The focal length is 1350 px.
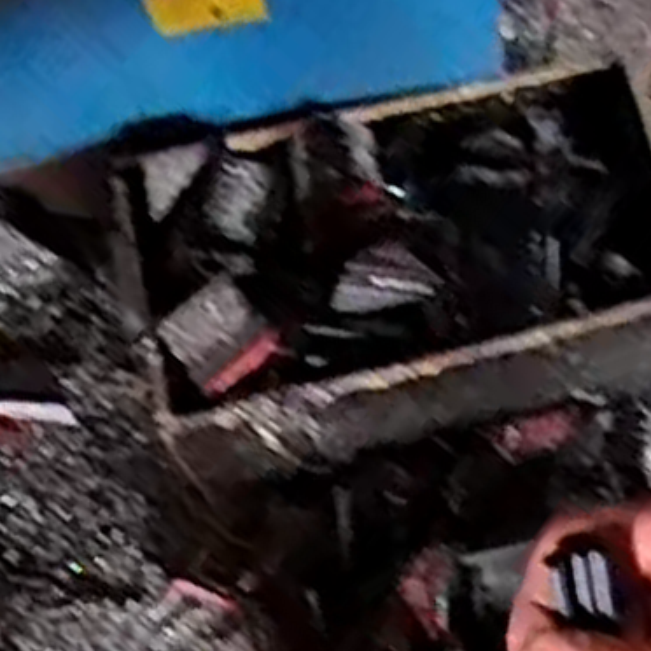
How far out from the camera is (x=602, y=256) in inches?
51.98

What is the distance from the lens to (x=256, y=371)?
129.2cm

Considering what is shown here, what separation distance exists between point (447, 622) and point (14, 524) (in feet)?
1.695

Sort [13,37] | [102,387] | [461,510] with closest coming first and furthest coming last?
[13,37] < [461,510] < [102,387]

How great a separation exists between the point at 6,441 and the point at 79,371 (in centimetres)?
11.4

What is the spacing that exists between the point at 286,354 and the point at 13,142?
343 mm

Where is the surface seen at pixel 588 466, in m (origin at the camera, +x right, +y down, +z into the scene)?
(0.285, 0.153, 1.442)

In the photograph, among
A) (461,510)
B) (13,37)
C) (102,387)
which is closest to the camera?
(13,37)

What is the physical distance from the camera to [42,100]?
130.3 centimetres

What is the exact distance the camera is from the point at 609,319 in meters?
1.273

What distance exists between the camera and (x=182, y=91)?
4.348ft

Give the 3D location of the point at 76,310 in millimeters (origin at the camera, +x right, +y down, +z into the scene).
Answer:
(-292, -17, 1607)

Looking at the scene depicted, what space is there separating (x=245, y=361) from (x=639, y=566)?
3.052ft

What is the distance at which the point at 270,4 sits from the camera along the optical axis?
1.217 meters

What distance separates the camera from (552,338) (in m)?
1.268

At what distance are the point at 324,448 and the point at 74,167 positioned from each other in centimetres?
39.0

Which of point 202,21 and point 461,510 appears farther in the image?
point 461,510

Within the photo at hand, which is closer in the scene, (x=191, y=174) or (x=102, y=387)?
(x=191, y=174)

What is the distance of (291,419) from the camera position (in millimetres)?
1271

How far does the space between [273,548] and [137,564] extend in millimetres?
172

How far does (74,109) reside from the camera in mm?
1327

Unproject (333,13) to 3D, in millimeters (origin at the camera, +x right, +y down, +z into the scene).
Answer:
(8, -288, 1254)
